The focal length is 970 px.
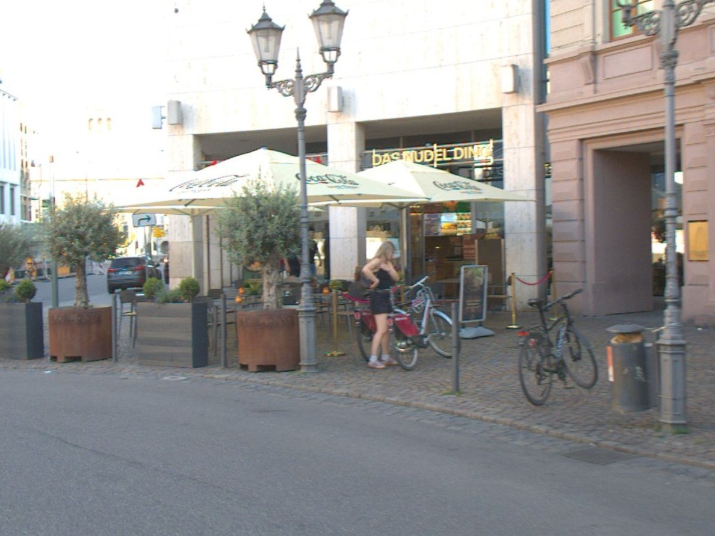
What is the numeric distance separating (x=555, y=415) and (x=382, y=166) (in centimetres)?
1019

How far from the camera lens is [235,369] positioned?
499 inches

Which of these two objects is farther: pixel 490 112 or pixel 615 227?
pixel 490 112

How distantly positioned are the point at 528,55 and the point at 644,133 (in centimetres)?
362

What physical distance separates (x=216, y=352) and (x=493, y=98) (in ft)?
30.5

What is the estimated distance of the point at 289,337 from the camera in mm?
12502

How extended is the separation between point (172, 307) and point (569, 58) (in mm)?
9876

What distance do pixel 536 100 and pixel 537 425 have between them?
41.0 feet

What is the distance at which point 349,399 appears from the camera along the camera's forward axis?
10.6m

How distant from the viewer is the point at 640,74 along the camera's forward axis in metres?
17.6

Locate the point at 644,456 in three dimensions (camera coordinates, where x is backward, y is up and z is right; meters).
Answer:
(-7.76, -1.43, 2.27)

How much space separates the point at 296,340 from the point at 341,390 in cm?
170

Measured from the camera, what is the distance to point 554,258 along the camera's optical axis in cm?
1957

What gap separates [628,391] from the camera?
344 inches

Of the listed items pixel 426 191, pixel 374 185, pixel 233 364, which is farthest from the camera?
pixel 426 191

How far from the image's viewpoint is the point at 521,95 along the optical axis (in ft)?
67.3

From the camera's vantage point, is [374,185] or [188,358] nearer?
[188,358]

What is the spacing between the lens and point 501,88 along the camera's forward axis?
68.3 ft

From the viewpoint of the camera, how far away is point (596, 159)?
18954 mm

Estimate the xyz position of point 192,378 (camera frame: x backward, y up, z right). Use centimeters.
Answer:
(-1207, -131, -206)

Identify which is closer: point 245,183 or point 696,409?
point 696,409

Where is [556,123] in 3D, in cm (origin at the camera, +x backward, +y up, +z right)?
(-1948, 276, 397)

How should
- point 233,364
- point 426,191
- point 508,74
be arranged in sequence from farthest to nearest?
point 508,74, point 426,191, point 233,364
